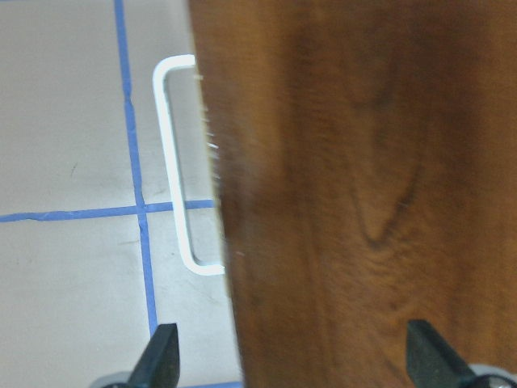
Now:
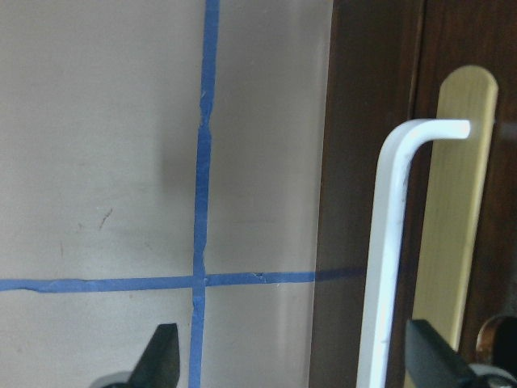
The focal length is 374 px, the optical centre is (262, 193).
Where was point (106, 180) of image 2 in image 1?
[71, 144]
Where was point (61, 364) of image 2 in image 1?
[57, 270]
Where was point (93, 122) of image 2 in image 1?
[59, 108]
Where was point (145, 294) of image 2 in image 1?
[106, 220]
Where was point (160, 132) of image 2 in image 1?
[101, 110]
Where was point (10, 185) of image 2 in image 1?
[14, 152]
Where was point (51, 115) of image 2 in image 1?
[34, 106]
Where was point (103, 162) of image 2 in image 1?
[68, 133]
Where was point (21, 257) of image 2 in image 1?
[25, 198]
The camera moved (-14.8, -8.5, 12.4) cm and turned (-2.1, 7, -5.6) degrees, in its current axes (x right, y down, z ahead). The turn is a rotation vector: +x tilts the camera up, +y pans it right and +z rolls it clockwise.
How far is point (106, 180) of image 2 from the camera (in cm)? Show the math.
Same point in image 1: (71, 144)
Lens distortion: small
With the camera's turn undone = (71, 144) rotated by (2.1, -7, 5.6) degrees = (15, 104)
Parallax in x = 15 - 106 = -91 px
Pixels from centre = 15 - 262 = -247 px
Depth = (focal length * move right - pixels from centre * move ahead) / parallax = (374 * (-14.8) - (-247) * 12.4) / (-91) = (-5535.2 - (-3062.8)) / (-91) = -2472.4 / (-91) = 27.2 cm
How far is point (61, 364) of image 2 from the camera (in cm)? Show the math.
Same point in image 1: (57, 270)
Lens distortion: small
With the camera's turn undone = (57, 270) rotated by (2.1, -7, 5.6) degrees = (-12, 237)
Parallax in y = 237 - 364 = -127 px
Pixels from centre = 237 - 193 = 44 px
Depth = (focal length * move down - pixels from centre * move ahead) / parallax = (374 * (-8.5) - 44 * 12.4) / (-127) = (-3179 - 545.6) / (-127) = -3724.6 / (-127) = 29.3 cm
